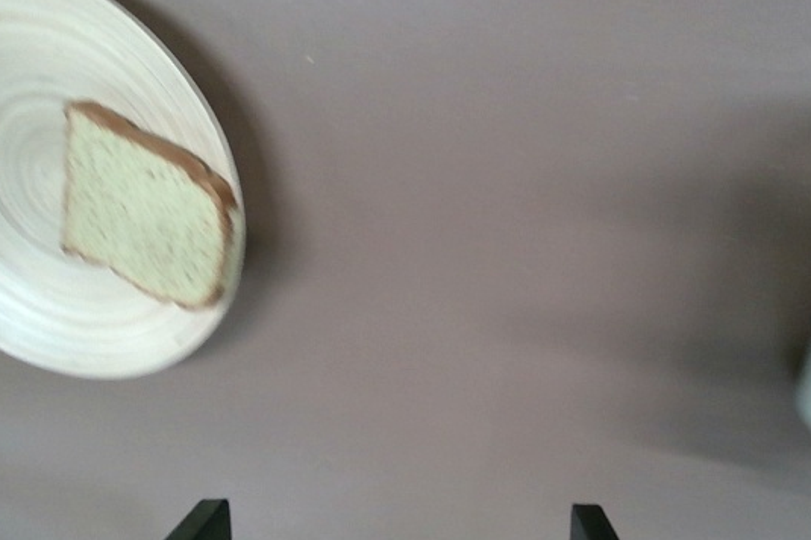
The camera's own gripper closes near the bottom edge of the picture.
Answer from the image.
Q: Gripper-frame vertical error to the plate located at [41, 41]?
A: 206 millimetres up.
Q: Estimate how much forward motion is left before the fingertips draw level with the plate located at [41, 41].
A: 249 millimetres.
